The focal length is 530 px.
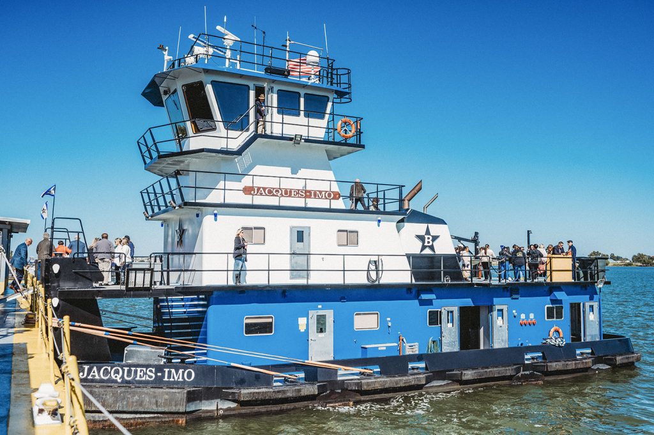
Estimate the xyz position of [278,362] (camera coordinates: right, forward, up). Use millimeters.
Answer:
(-1207, 13391, -3630)

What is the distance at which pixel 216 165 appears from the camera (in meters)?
15.3

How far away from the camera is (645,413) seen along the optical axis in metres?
14.3

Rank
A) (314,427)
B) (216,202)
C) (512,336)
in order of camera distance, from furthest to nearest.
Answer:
(512,336) → (216,202) → (314,427)

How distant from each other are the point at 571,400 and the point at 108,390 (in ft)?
40.0

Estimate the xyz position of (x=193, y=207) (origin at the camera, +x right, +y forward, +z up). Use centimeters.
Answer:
(-350, 1404, 27)

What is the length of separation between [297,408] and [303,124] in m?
8.25

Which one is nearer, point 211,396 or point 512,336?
point 211,396

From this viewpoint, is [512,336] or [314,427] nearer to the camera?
[314,427]

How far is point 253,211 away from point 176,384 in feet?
16.0

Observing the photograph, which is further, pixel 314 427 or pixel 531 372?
pixel 531 372

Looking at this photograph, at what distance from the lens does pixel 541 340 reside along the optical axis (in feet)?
56.9

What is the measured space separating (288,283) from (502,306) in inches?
273

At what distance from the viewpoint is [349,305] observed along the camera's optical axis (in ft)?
47.4

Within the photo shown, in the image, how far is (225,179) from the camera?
14719 millimetres

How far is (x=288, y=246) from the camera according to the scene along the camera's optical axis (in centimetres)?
1488

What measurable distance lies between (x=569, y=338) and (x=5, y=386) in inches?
640

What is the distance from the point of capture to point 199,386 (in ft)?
39.2

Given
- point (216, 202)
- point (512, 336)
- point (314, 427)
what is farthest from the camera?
point (512, 336)

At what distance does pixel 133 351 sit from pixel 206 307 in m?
1.97

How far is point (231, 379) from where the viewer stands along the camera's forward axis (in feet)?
40.3

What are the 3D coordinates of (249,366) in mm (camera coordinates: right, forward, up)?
(-1901, 13102, -3646)

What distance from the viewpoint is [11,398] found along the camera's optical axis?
26.3 ft
